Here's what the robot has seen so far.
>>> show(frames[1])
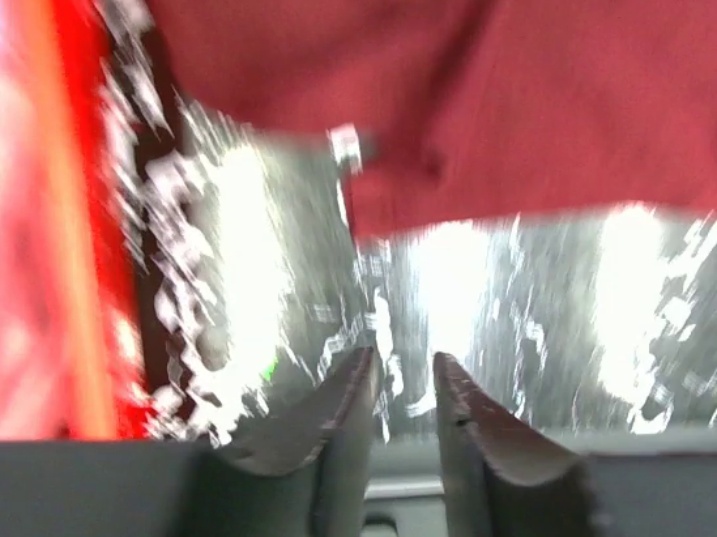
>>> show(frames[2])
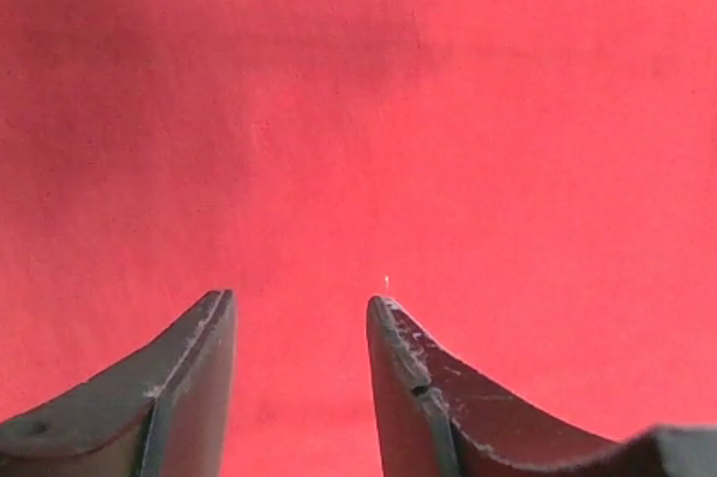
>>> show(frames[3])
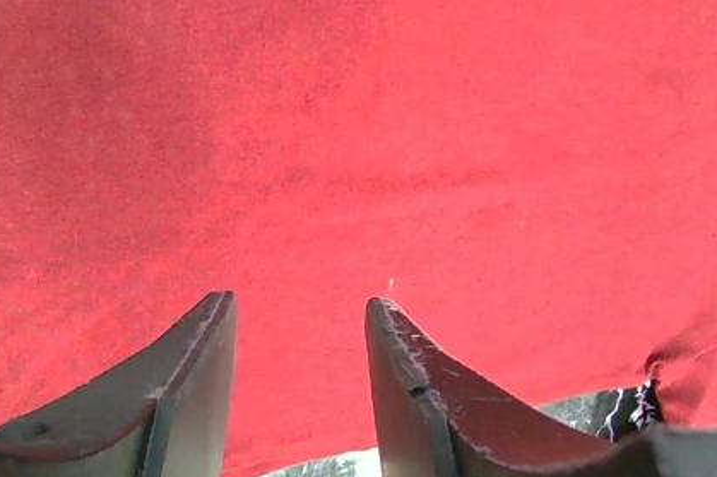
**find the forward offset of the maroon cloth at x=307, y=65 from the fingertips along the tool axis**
99mm

